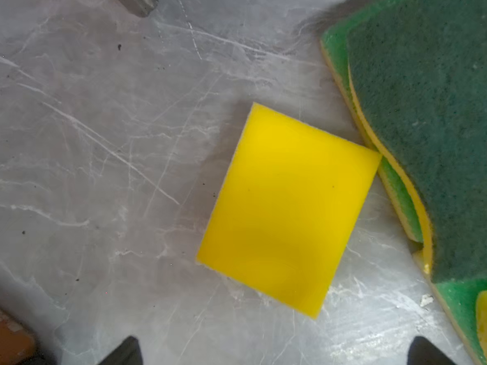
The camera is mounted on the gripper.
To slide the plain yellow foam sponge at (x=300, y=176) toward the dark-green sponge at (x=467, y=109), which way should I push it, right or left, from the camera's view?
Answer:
right
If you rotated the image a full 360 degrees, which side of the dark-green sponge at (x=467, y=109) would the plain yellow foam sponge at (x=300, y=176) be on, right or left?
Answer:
left
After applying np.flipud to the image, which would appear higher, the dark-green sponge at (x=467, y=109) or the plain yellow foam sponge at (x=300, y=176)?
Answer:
the plain yellow foam sponge
